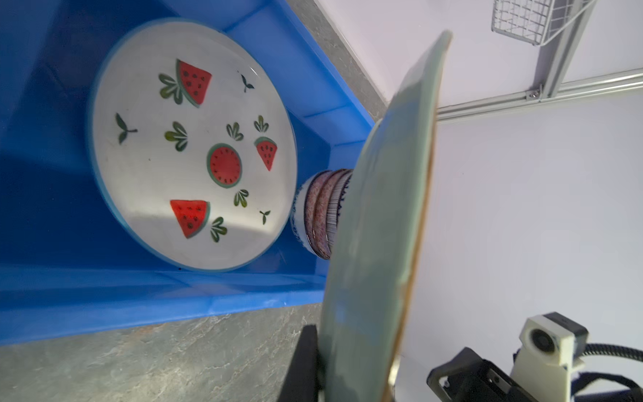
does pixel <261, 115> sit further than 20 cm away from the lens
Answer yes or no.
Yes.

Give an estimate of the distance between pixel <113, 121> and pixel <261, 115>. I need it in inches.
5.6 in.

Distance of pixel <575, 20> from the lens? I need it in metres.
0.412 m.

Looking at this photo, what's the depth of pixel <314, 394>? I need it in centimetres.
6.4 cm.

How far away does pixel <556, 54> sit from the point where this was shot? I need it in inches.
19.1 in.

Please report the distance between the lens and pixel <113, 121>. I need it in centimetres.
15.3 cm.

